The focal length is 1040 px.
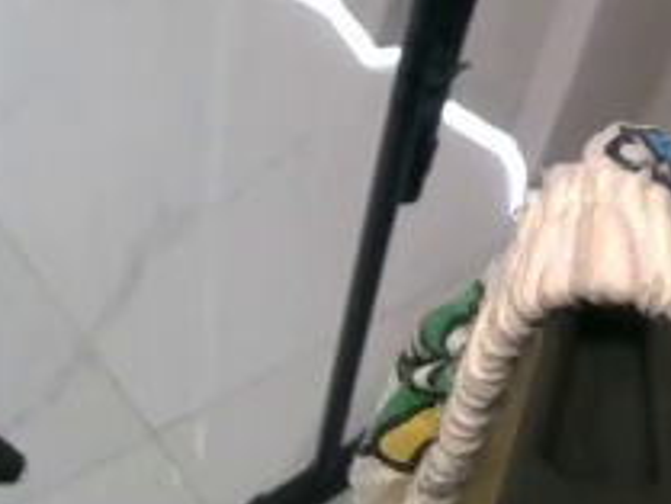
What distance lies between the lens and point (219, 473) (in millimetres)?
1142

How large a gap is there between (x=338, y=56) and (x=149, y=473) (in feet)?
2.272

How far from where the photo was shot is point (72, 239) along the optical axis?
1.310 m

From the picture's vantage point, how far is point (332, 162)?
1.431 m

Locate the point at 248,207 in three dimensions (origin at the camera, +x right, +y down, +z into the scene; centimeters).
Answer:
(-10.0, -5.8, 136.8)

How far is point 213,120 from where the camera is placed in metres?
1.455

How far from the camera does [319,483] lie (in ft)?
3.626

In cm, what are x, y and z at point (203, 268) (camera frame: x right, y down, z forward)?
(-14.5, 1.7, 130.0)

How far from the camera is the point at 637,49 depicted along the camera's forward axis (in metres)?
1.191

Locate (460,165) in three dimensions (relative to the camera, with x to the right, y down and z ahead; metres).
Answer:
(0.176, -0.121, 1.460)

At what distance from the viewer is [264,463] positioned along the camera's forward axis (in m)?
1.150

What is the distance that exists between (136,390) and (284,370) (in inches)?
6.04

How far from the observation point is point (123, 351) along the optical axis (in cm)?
122.2

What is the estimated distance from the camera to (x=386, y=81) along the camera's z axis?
5.079ft
